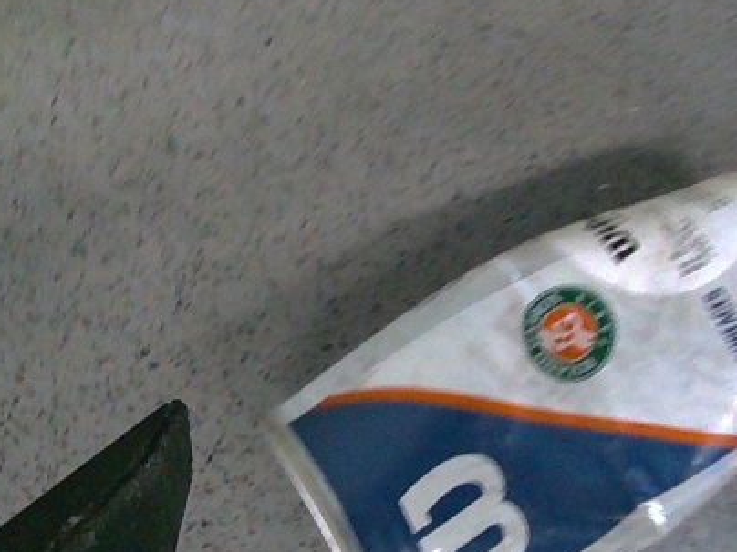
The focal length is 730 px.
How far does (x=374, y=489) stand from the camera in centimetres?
18.7

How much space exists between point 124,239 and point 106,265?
10mm

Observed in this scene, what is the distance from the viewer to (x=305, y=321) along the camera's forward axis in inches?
9.95

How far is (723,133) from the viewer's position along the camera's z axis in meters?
0.293

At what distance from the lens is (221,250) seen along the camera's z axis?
253 mm

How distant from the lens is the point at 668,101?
0.292m

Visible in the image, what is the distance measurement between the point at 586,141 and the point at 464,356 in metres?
0.126

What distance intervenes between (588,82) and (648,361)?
0.134m

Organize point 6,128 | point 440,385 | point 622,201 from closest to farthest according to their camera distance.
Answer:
point 440,385
point 6,128
point 622,201

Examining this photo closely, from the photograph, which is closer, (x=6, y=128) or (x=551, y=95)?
(x=6, y=128)

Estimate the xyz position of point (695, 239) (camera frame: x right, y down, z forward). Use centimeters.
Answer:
(9.9, -1.1, 21.3)

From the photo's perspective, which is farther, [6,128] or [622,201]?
[622,201]

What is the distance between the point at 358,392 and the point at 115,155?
0.409 feet

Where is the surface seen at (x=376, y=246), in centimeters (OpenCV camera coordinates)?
(0.3, -1.0, 26.2)

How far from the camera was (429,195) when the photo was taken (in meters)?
0.268

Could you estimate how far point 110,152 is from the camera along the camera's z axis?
0.837ft

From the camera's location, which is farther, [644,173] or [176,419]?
[644,173]

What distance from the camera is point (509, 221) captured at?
27.1 centimetres

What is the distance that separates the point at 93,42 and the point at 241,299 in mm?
106

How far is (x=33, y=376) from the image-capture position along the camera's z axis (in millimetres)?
237

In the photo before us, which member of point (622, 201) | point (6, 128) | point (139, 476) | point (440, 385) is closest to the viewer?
point (139, 476)

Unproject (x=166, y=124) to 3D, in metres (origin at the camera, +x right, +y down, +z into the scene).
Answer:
(-0.070, -0.053, 0.260)

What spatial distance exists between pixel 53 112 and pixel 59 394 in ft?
0.315
